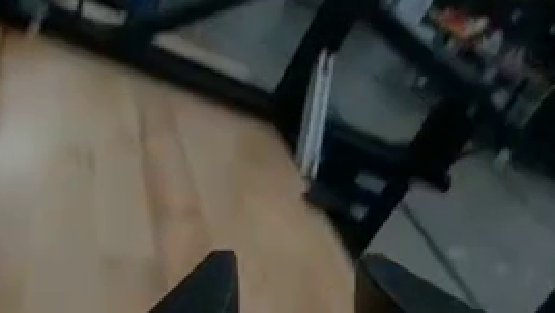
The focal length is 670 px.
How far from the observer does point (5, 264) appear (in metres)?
0.378

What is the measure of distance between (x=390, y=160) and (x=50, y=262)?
0.618m

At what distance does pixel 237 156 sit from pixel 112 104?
14.2cm

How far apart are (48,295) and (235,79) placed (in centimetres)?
53.7

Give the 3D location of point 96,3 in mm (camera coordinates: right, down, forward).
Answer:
(-214, -180, 784)

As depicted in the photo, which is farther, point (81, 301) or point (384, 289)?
point (81, 301)

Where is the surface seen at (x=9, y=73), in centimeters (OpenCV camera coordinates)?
(-24.7, -7.6, 60.6)

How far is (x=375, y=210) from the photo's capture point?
0.968 meters

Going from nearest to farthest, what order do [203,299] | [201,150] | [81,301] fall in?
1. [203,299]
2. [81,301]
3. [201,150]

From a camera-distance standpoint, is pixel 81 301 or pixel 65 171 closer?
pixel 81 301

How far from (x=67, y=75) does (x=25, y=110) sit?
122 mm

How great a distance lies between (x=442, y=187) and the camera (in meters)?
1.006

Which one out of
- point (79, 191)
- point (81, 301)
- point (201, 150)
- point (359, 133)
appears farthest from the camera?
point (359, 133)

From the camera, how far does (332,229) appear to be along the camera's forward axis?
2.233ft

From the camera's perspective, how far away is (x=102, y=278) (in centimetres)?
41.8

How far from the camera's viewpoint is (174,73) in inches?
31.94

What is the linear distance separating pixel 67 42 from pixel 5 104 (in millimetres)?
223

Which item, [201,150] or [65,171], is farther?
[201,150]

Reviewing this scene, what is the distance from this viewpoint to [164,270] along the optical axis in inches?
18.18

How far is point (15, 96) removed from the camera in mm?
571

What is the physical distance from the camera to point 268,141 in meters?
0.812

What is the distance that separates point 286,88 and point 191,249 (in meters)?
0.391

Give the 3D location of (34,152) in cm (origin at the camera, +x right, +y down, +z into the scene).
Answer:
(-18.7, -0.3, 50.6)
